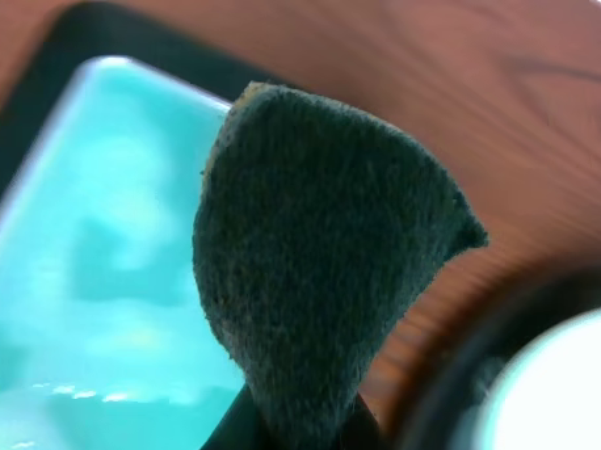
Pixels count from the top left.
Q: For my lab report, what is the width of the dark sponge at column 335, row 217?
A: 41 mm
